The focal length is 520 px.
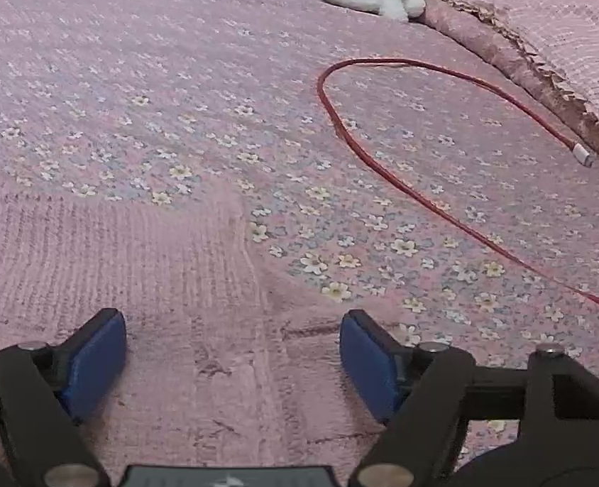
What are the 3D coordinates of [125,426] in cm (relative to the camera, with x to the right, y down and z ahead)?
(-4.3, 4.8, 12.5)

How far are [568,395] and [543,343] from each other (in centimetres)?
15.2

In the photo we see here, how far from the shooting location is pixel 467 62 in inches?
24.15

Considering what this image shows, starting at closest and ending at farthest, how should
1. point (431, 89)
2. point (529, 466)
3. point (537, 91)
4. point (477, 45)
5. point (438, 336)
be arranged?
point (529, 466), point (438, 336), point (431, 89), point (537, 91), point (477, 45)

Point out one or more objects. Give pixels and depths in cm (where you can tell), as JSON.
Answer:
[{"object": "flowered pink bedspread", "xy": [89, 50], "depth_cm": 41.6}, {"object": "red cable", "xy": [400, 186]}]

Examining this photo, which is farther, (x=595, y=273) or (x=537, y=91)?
(x=537, y=91)

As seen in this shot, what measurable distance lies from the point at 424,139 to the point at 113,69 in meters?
0.24

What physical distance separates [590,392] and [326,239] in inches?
6.95

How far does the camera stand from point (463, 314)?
0.745 feet

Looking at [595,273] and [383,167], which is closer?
[595,273]

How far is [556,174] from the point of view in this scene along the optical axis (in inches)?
14.93

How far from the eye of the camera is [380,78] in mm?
468

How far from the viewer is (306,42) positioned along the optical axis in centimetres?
53.1

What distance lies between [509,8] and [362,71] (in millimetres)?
366

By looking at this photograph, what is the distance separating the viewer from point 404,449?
0.222 feet

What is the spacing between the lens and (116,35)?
45.7 centimetres

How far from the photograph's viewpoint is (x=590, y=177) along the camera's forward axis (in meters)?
0.39

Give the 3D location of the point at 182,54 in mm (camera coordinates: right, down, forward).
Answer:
(-101, -165, 435)
